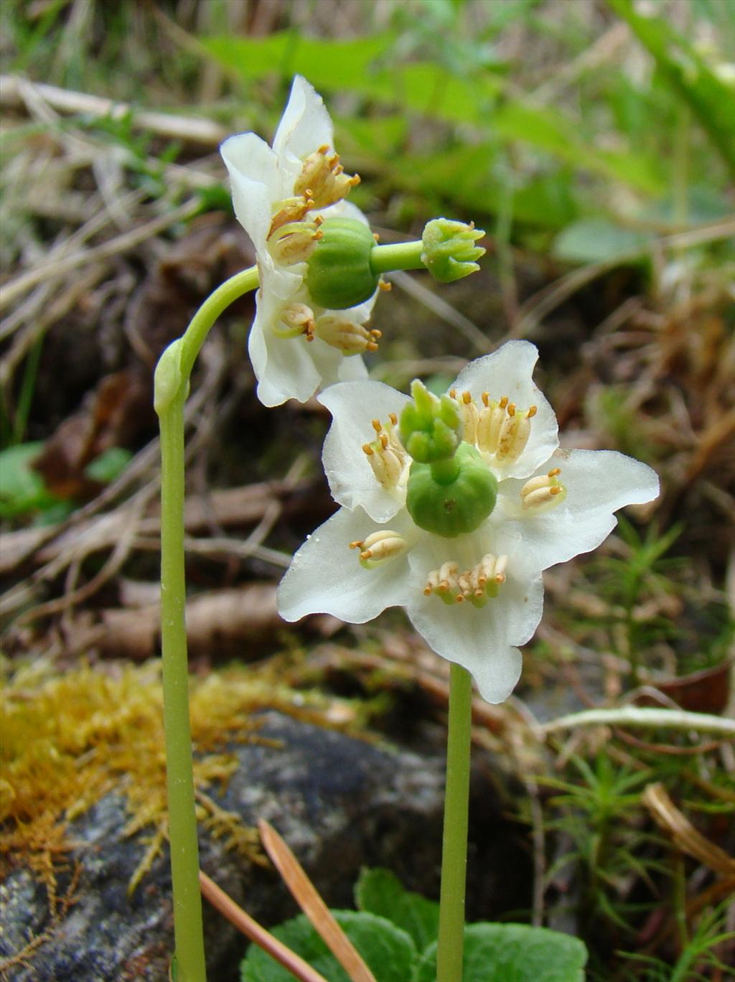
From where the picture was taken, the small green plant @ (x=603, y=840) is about 9.6 centimetres away.
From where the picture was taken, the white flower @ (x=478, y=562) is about 7.8 centimetres away.
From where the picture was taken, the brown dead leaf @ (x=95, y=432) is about 13.4 centimetres away.
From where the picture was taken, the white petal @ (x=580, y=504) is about 7.9 centimetres away.
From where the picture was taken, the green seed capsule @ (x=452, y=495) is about 7.5 centimetres away.
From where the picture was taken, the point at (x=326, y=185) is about 8.2 centimetres away.
